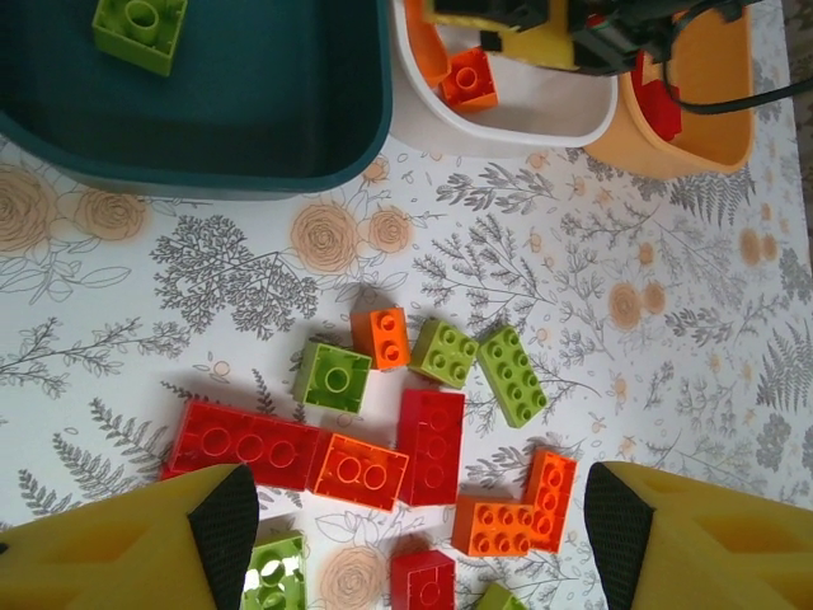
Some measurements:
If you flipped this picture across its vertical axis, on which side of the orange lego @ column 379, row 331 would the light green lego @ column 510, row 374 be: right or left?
left

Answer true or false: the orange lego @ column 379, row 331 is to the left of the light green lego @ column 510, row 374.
true

